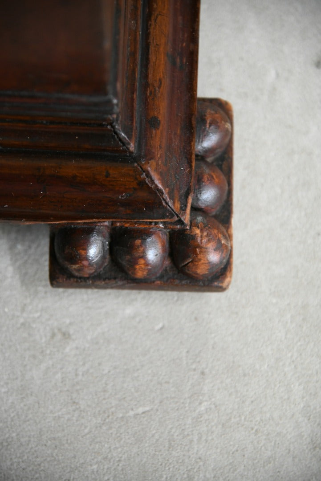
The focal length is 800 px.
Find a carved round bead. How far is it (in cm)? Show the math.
Position in the image: (201, 247)
Edge pixels: (193, 277), (209, 217)
Size in pixels = √((209 − 193)² + (277 − 217)²) = 62 px
Actual size ≈ 2.7 cm
Distance = focal length × actual size / size in pixels = 800 × 2.7 / 62 = 34.8 cm
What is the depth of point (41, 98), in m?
0.266
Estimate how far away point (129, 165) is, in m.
0.291
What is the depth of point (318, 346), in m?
0.395
